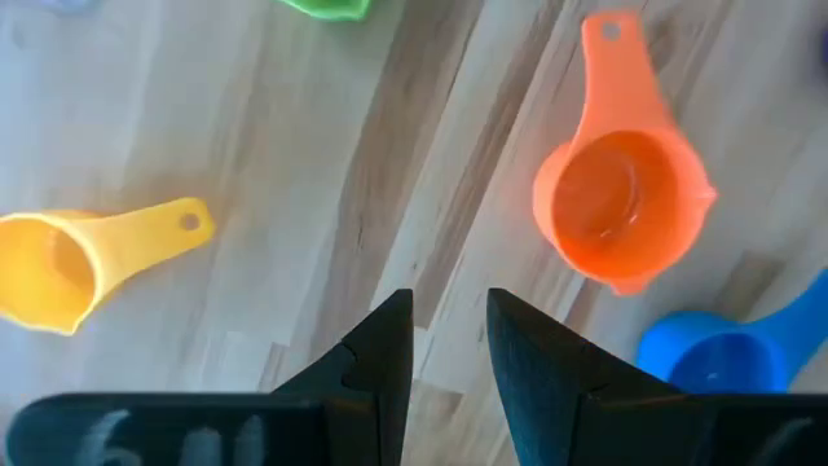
To aim the arm at the light blue cup at column 712, row 355, jog it 19.8 centimeters to the right and 12.3 centimeters down.
Along the gripper's pointing direction, the light blue cup at column 712, row 355 lies ahead of the fingertips by 15.1 centimeters.
Relative to my fingers, the handle at column 142, row 237 is on my left.
In the photo, the yellow cup at column 96, row 251 is found to the left of the gripper.
The gripper's remaining advance to be level with the yellow cup at column 96, row 251 is 12.1 centimeters.
To be level with the handle at column 142, row 237, the gripper must still advance 12.8 centimeters.
